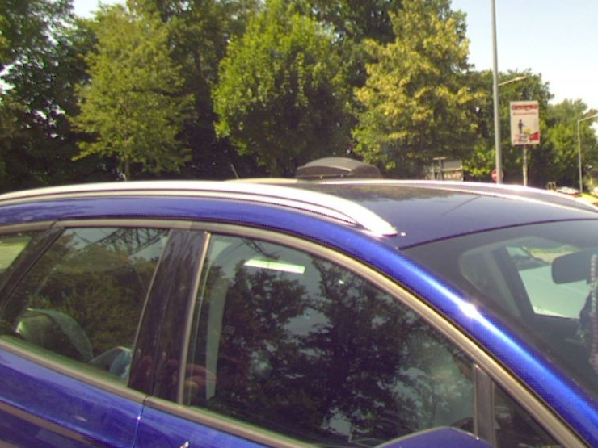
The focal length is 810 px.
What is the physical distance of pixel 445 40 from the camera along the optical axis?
23907mm

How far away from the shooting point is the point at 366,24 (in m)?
70.5

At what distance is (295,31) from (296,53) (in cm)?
122

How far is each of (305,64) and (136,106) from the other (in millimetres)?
7369

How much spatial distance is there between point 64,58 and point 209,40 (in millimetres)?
10883

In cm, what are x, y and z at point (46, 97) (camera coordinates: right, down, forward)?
(-1161, -578, 3847)

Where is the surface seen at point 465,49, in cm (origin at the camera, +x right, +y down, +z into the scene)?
(503, -508, 2363)

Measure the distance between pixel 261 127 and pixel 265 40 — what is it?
178 inches

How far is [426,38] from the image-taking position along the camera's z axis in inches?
963

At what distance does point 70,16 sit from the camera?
48.6 meters

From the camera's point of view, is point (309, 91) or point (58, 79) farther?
point (58, 79)

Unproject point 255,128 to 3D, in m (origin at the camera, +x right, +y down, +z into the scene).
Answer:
(-1.81, -4.05, 35.31)

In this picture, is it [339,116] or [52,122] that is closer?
[339,116]

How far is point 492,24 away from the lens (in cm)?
2635

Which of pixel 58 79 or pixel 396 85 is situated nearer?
pixel 396 85

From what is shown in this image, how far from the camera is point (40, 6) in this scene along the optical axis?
144 feet

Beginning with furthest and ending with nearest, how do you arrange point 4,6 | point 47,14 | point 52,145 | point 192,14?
point 192,14, point 47,14, point 52,145, point 4,6

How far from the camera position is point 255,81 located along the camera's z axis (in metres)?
35.3

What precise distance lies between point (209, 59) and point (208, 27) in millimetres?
3914

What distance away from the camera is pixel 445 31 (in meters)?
23.8

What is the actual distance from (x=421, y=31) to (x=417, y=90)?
71.7 inches

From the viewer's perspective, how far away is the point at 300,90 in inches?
1352

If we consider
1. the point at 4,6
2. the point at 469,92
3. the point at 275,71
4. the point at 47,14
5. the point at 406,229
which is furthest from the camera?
the point at 47,14
